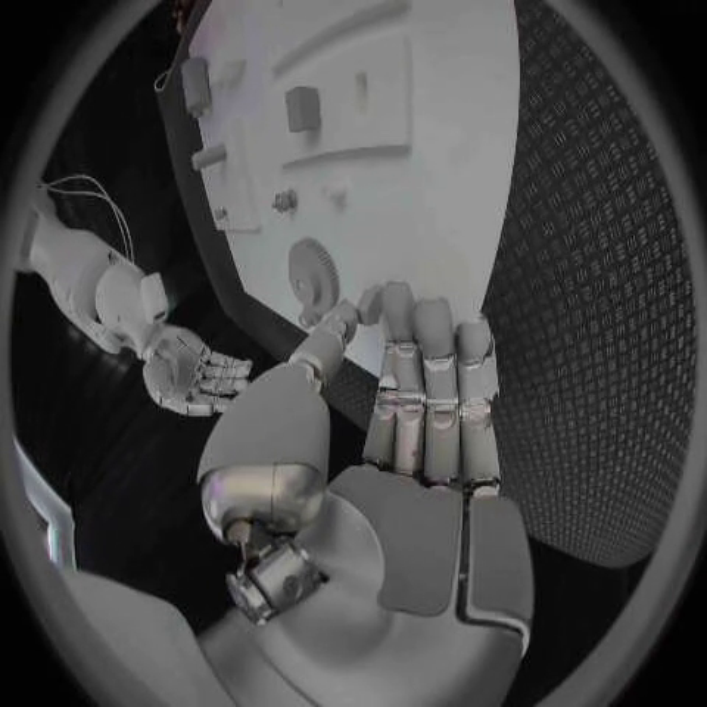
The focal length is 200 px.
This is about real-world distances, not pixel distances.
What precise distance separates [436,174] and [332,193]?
0.210 feet

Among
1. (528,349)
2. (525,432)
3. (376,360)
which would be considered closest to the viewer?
(528,349)

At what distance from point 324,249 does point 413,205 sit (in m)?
0.083

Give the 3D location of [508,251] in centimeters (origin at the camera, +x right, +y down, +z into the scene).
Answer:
(8.1, -4.3, 8.3)

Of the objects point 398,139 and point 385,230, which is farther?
point 385,230

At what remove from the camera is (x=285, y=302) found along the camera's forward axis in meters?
0.258

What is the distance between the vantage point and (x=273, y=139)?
124 mm

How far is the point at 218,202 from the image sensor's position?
0.684ft

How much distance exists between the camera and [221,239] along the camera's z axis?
29.7 centimetres

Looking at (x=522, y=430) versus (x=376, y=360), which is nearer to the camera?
(x=522, y=430)

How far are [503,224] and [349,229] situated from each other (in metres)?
0.100

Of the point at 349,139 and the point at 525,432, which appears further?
the point at 525,432

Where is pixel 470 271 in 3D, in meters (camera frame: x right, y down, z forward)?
(0.067, -0.038, 0.102)

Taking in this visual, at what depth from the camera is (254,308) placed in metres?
0.353

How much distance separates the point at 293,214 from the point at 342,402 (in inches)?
8.45

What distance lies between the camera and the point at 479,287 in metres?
0.103

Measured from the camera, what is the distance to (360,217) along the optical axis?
12.5cm

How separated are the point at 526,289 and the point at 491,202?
0.043 m

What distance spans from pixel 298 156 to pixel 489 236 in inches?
5.31

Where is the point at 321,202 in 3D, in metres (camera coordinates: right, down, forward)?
(-0.026, -0.093, 0.136)

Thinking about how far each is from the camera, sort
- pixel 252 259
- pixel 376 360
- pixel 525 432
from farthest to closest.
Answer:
1. pixel 252 259
2. pixel 376 360
3. pixel 525 432

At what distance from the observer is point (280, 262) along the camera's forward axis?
21.5 cm

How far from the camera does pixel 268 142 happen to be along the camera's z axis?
0.128 m
